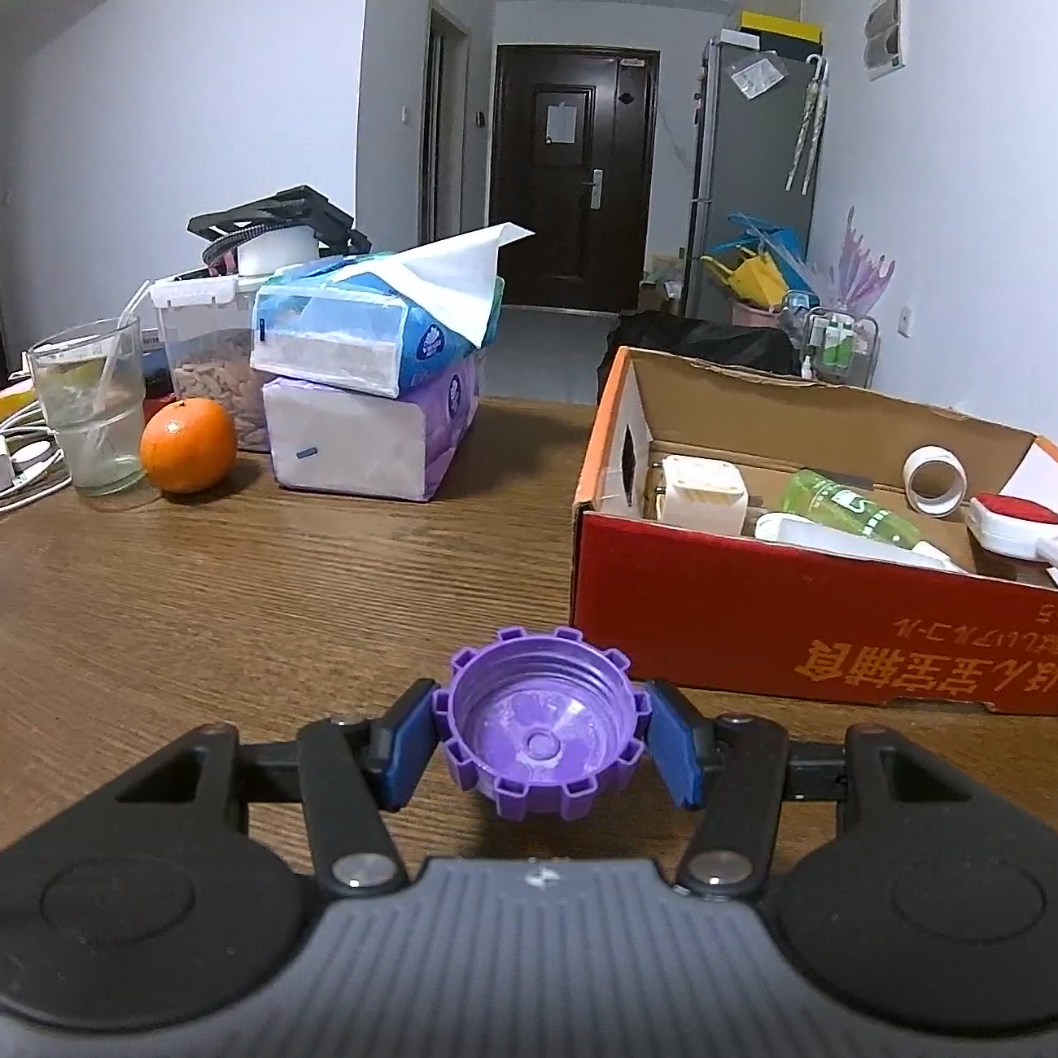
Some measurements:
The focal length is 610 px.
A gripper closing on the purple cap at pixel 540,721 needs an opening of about 4.8 centimetres.
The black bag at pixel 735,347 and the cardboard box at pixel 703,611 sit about 130.0 centimetres from each other.
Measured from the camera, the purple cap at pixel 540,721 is 14.8 centimetres away.
